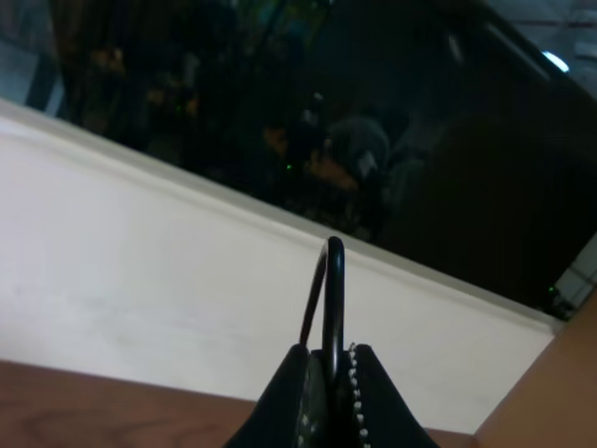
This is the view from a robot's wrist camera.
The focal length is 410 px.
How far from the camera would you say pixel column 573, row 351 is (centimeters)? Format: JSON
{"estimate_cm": 87.2}
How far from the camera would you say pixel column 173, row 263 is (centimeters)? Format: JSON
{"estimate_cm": 63.4}
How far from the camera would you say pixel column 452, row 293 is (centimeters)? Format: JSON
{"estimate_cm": 79.1}
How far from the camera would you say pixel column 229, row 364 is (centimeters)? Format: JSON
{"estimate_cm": 74.5}
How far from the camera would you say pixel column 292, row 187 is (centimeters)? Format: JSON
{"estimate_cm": 75.5}
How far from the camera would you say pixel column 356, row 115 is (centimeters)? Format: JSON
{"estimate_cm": 71.3}
